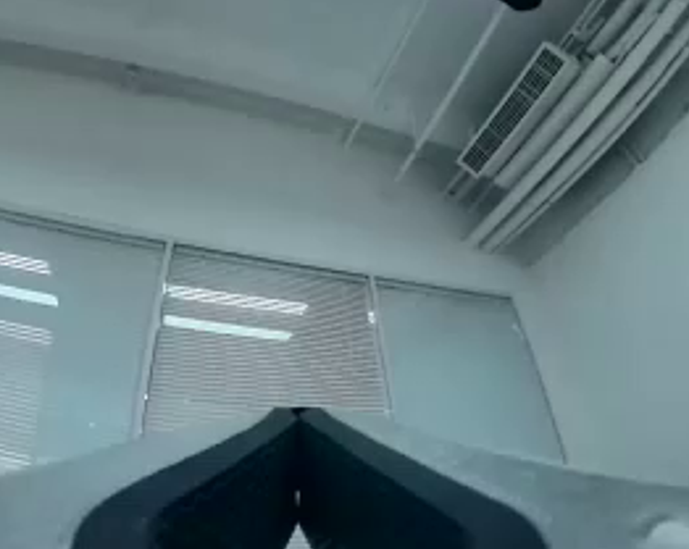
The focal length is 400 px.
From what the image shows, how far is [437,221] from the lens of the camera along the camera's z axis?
9.341 ft

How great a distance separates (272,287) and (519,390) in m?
1.553

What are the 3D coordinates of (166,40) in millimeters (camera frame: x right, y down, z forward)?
(-1036, -1364, 1937)

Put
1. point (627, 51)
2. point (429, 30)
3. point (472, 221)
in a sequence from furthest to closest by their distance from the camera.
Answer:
point (472, 221), point (429, 30), point (627, 51)

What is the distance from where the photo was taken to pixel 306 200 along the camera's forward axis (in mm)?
2408

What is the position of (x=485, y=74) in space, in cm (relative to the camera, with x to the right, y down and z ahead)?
(98.7, -133.9, 244.1)

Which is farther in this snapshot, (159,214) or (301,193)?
(301,193)

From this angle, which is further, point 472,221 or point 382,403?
point 472,221

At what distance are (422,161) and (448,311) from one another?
142.1cm

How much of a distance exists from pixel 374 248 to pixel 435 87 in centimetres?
119.0

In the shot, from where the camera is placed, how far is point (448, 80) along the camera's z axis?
2.446m

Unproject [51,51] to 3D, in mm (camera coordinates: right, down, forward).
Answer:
(-1965, -1462, 1983)

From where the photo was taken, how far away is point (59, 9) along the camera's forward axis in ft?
5.502

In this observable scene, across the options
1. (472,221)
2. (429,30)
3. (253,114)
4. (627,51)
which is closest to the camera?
(627,51)

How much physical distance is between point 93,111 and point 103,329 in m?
1.497

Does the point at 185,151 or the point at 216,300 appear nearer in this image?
the point at 216,300

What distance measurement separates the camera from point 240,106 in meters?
2.583

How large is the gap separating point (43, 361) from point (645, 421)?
2.849m

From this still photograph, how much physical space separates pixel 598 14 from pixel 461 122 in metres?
1.170

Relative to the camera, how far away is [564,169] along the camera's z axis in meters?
2.316

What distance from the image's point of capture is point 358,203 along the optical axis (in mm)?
2600

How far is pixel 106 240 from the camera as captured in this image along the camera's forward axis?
5.559ft

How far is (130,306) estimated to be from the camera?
1.589m
